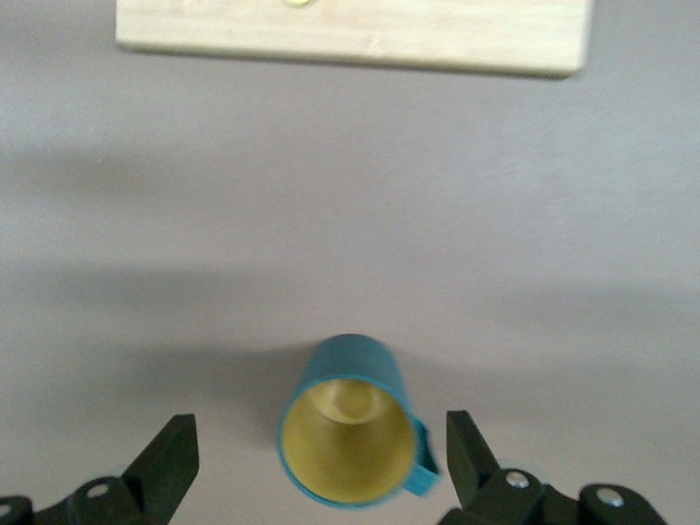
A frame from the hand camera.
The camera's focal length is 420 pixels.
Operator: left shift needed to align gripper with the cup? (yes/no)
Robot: No.
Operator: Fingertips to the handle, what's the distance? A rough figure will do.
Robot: It's 6 inches.
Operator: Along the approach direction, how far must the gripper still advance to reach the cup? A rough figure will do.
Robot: 4 inches or so.
